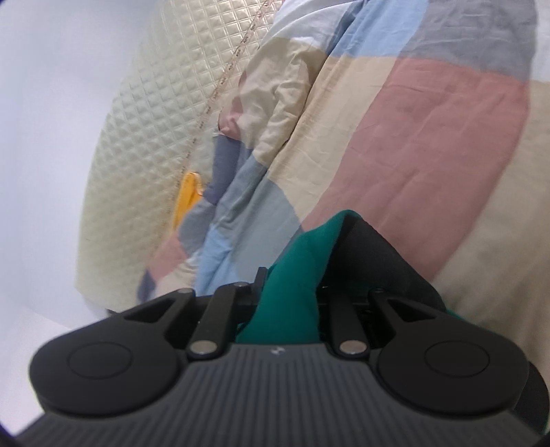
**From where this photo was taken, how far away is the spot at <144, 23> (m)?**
approx. 0.684 m

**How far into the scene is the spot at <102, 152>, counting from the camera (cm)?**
approx. 75.5 cm

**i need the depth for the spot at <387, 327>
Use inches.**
approx. 2.6 in

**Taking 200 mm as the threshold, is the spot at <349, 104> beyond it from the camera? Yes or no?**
yes

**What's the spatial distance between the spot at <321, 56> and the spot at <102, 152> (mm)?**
approx. 816 mm

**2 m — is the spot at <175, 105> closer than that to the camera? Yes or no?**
yes

